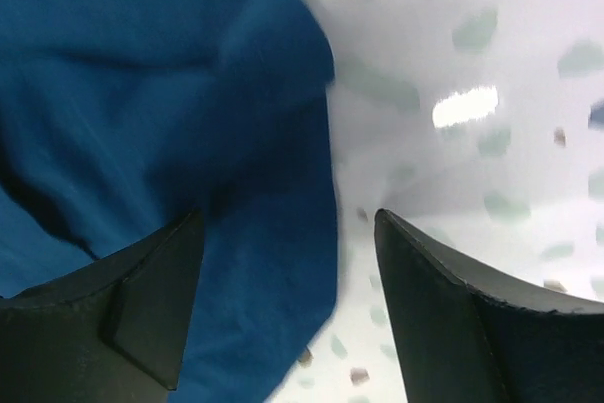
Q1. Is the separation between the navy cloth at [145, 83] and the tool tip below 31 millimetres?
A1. No

